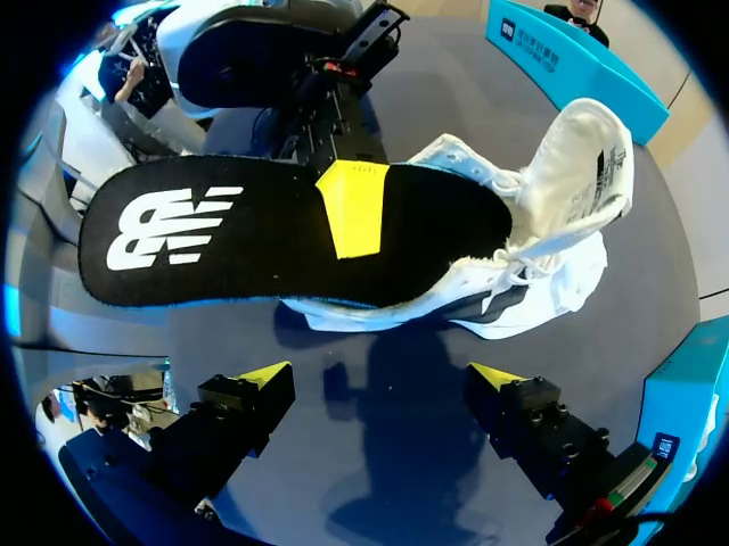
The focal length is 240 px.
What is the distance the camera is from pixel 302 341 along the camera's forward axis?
0.211 m

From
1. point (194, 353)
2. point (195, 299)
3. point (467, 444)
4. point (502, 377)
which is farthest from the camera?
point (194, 353)

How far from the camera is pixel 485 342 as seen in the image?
0.191m

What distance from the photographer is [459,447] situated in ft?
0.566

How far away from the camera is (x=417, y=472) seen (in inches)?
6.73

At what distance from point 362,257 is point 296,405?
0.180m

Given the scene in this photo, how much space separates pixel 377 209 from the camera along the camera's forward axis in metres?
0.095

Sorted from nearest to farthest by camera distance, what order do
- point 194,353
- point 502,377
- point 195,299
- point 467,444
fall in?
point 195,299, point 502,377, point 467,444, point 194,353

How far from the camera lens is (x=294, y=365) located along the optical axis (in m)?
0.207

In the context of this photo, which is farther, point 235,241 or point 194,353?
point 194,353

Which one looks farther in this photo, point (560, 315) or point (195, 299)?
point (560, 315)

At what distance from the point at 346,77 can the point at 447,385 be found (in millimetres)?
229

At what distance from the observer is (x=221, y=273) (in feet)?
0.220

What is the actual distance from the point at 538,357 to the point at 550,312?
0.058 metres

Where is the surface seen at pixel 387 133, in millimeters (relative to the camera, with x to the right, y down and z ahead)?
(9, -177, 252)

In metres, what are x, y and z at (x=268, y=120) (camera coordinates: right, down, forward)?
(-0.076, -0.108, 0.123)

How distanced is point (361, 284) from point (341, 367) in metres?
0.131

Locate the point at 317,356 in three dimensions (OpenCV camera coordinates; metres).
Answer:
(-0.058, 0.070, 0.206)

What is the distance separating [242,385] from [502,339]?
200 millimetres

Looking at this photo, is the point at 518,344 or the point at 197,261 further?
the point at 518,344

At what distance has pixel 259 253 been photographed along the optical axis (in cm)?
7.6

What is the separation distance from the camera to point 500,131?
0.237 m

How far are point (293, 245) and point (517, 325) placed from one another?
0.167 m
